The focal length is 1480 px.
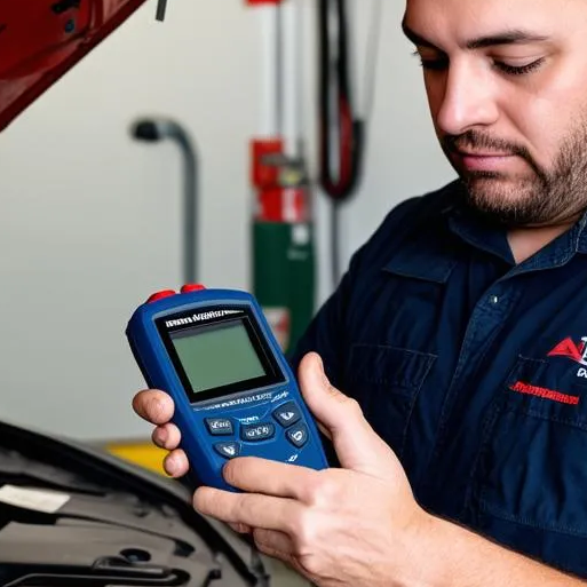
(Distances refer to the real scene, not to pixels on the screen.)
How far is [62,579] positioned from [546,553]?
965mm

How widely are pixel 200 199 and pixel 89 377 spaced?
2.60 feet

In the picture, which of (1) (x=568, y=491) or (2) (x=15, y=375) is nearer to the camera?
(1) (x=568, y=491)

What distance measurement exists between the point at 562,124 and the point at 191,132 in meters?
4.26

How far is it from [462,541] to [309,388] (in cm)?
18

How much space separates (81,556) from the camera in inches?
86.8

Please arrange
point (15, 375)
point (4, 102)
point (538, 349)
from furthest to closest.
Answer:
point (15, 375)
point (4, 102)
point (538, 349)

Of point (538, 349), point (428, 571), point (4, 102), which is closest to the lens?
point (428, 571)

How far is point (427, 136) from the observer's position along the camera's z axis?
5.47 meters

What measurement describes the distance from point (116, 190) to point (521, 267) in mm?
4098

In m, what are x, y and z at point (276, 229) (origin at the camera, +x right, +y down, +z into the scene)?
(-0.06, -0.24, 5.54)

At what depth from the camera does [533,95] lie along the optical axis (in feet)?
4.51

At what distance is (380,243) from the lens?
1704mm

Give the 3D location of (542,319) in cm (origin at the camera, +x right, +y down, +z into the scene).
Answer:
(24, 3, 143)

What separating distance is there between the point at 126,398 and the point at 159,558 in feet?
11.1

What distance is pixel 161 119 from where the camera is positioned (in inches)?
216

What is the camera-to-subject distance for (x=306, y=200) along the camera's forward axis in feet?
18.4

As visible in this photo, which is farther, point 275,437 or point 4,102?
point 4,102

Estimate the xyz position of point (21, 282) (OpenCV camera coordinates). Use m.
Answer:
(-0.97, -0.04, 5.30)

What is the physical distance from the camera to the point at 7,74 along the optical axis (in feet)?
6.55

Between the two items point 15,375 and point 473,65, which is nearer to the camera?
point 473,65

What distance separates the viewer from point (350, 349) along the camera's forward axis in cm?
163

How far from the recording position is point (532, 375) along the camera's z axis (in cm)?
141
